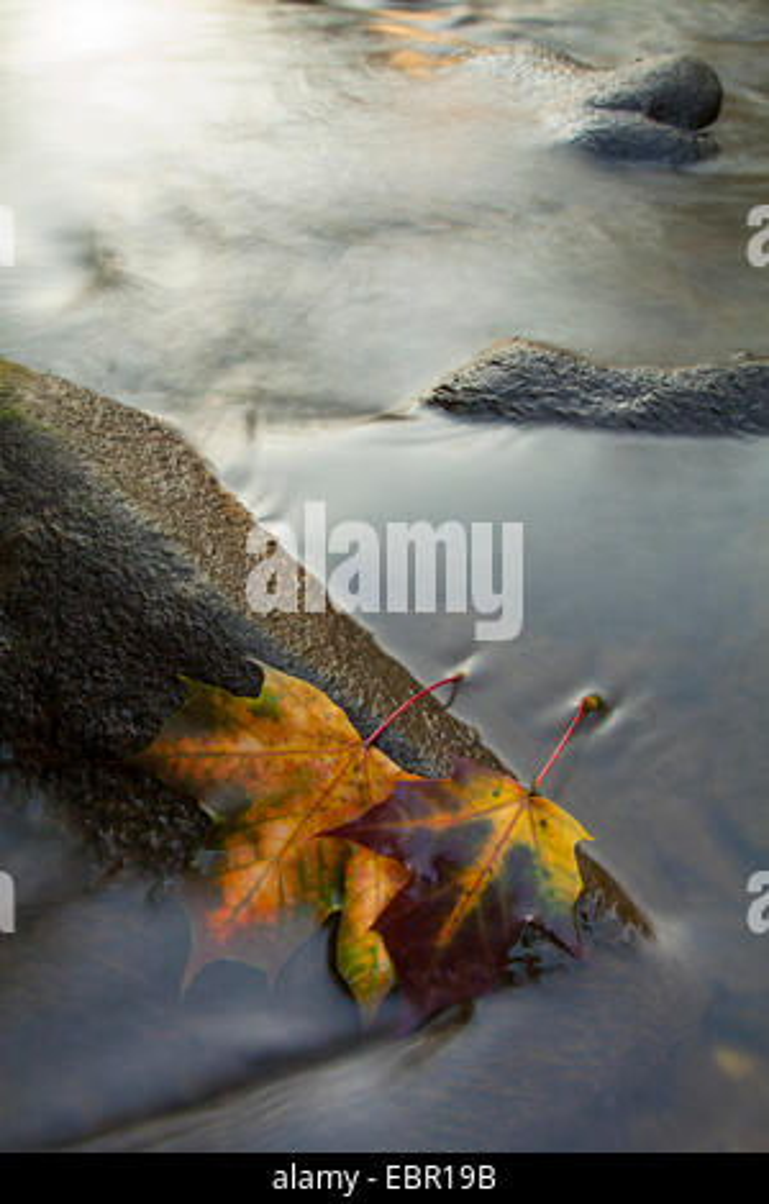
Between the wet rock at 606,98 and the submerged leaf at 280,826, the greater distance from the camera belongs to the wet rock.
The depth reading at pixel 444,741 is 595 millimeters.
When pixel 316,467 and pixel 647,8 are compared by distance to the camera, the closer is pixel 316,467.
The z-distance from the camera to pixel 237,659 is 582 millimeters.
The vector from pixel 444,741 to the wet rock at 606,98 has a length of 919 millimeters.
